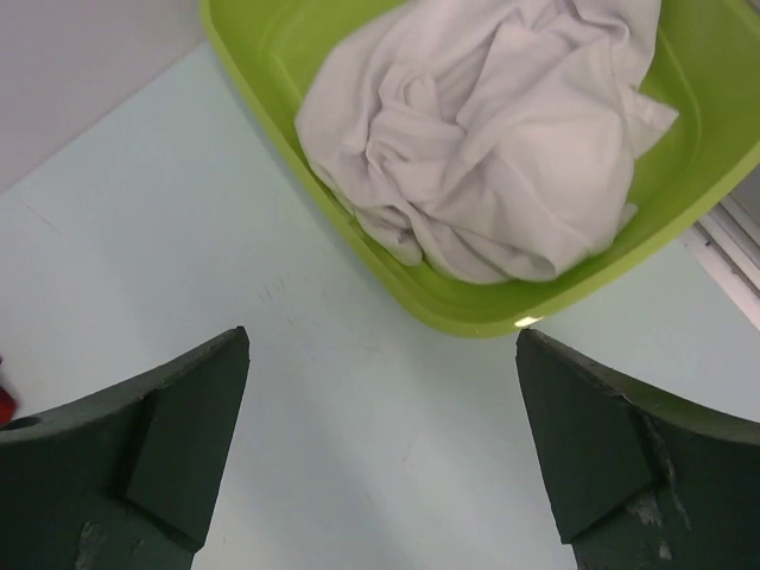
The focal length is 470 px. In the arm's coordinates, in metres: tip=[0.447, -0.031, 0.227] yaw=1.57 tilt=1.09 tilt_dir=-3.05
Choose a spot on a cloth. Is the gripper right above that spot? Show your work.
Cloth: pixel (479, 130)
Spot straight below the gripper: (434, 363)
Offset right in the picture ≈ 0.038 m
Offset up in the picture ≈ 0.147 m
Picture right, in the arm's axes = (cos(yaw), sin(yaw)) = (cos(1.57), sin(1.57)) = (0.001, 1.000)
Picture up, in the arm's axes = (-sin(yaw), cos(yaw)) = (-1.000, 0.001)
Move = offset right · picture right + offset up · picture up = 0.038 · (0.001, 1.000) + 0.147 · (-1.000, 0.001) = (-0.147, 0.038) m
New position = tip + move = (0.447, -0.031) + (-0.147, 0.038) = (0.300, 0.007) m
Length of the move = √((-0.147)² + 0.038²) = 0.152 m
Lined up (within 0.02 m)? 0.152 ≥ 0.02, so no
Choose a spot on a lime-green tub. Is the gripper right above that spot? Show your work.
Lime-green tub: pixel (273, 44)
Spot straight below the gripper: (434, 363)
Offset right in the picture ≈ -0.119 m
Offset up in the picture ≈ 0.254 m
Picture right, in the arm's axes = (cos(yaw), sin(yaw)) = (cos(1.57), sin(1.57)) = (0.001, 1.000)
Picture up, in the arm's axes = (-sin(yaw), cos(yaw)) = (-1.000, 0.001)
Move = offset right · picture right + offset up · picture up = -0.119 · (0.001, 1.000) + 0.254 · (-1.000, 0.001) = (-0.254, -0.119) m
New position = tip + move = (0.447, -0.031) + (-0.254, -0.119) = (0.193, -0.150) m
Length of the move = √((-0.254)² + (-0.119)²) = 0.280 m
Lined up (within 0.02 m)? 0.280 ≥ 0.02, so no
